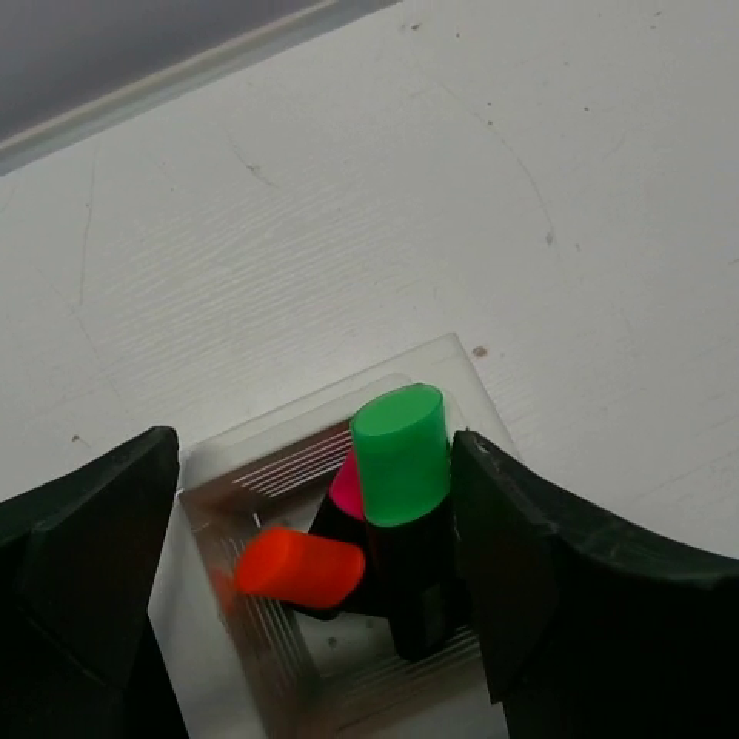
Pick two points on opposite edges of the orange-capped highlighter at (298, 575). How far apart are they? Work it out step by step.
Real size ~ 2.1 cm
Opposite edges: (292, 602), (308, 535)
Apparent size = sqrt((308 - 292)**2 + (602 - 535)**2) = 69 px
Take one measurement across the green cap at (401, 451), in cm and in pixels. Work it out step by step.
Real size ~ 3.4 cm
Opposite edges: (394, 392), (409, 520)
Apparent size = sqrt((409 - 394)**2 + (520 - 392)**2) = 129 px
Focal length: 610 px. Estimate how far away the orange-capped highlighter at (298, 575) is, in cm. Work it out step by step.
Depth = focal length * real size / apparent size = 610 * 2.1 / 69 = 18.6 cm
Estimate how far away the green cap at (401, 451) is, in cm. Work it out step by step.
Depth = focal length * real size / apparent size = 610 * 3.4 / 129 = 16.1 cm
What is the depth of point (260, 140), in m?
0.34
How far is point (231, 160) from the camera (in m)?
0.34
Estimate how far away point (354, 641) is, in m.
0.25
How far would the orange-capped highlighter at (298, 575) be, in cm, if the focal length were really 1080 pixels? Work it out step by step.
Depth = focal length * real size / apparent size = 1080 * 2.1 / 69 = 32.9 cm
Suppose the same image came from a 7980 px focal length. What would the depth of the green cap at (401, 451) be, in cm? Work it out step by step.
Depth = focal length * real size / apparent size = 7980 * 3.4 / 129 = 210.3 cm
